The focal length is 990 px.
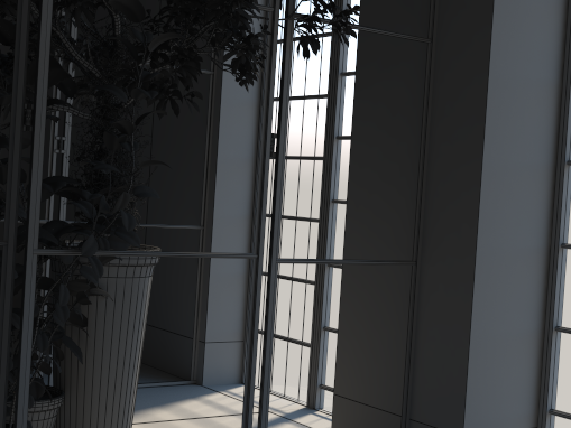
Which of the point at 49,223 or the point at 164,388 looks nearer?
the point at 49,223

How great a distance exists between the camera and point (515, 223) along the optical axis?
495 cm

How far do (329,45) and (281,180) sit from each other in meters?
2.38

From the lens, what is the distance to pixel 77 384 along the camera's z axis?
194 inches

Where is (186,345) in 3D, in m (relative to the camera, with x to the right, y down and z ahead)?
(-0.73, 0.97, 7.33)

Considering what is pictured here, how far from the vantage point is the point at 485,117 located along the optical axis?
4790 mm

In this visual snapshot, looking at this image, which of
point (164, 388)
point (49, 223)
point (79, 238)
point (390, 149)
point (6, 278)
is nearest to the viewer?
point (6, 278)

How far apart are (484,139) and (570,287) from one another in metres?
0.91

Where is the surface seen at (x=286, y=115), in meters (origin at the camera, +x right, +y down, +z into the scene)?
(0.00, -0.45, 4.57)

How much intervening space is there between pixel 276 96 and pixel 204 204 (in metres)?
0.93

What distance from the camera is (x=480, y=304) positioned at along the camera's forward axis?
484 cm

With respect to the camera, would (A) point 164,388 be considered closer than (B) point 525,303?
No

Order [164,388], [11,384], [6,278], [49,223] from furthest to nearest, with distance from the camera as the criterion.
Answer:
[164,388] → [49,223] → [11,384] → [6,278]

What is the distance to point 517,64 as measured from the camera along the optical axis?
16.1ft

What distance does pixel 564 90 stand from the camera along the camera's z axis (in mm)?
5079

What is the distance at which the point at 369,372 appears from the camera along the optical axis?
539cm

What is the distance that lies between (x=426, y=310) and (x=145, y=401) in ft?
7.56

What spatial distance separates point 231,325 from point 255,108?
63.0 inches

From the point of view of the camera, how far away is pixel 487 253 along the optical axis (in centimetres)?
485

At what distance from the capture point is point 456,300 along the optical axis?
490 centimetres

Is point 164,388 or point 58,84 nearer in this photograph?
point 58,84

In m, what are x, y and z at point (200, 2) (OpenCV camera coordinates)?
(-0.39, -0.97, 4.57)

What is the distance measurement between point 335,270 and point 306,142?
94cm
